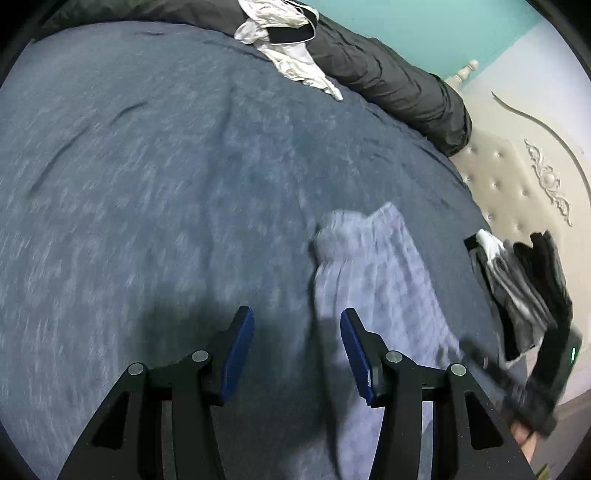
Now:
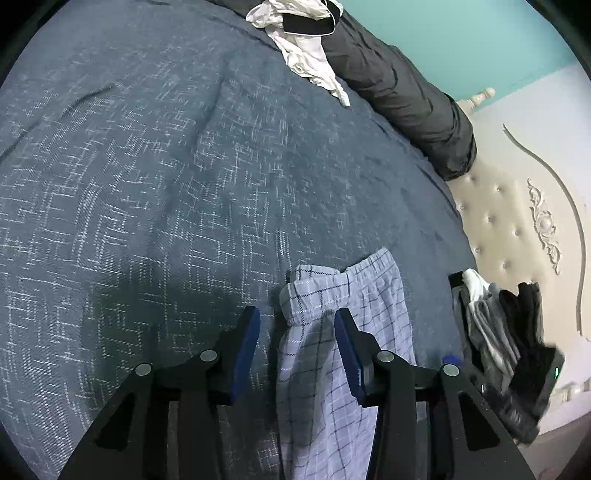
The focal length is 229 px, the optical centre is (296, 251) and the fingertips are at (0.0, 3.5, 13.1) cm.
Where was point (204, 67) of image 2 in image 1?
[213, 82]
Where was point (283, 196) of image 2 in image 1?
[296, 168]
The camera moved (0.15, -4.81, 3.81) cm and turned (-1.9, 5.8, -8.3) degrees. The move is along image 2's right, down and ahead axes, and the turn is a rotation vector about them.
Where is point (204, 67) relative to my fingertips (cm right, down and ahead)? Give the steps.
In image 1: (213, 82)
Lens distortion: too large to triangulate
Depth ~ 17.8 cm
Right of the camera ~ -10.3 cm
Down from the camera ~ -20.6 cm
From the fingertips = (right, down, depth) - fingertips = (-10.3, -20.6, 17.8) - (0.0, 3.5, 13.1) = (-10.3, -24.1, 4.7) cm
Is that point where the fingertips would close? no
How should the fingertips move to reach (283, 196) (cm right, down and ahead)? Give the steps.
In image 1: (296, 168)
Lens distortion: too large to triangulate
Depth ~ 18.7 cm
Right of the camera = (x - centre x) * depth / focal length = (283 - 296) * 18.7 / 229 = -1.1 cm
Down from the camera = (y - centre y) * depth / focal length = (196 - 251) * 18.7 / 229 = -4.5 cm
From the fingertips = (right, down, depth) - fingertips = (-1.1, -4.5, 18.7) - (0.0, 3.5, 13.1) = (-1.1, -8.0, 5.6) cm
Is that point where the fingertips would close? no
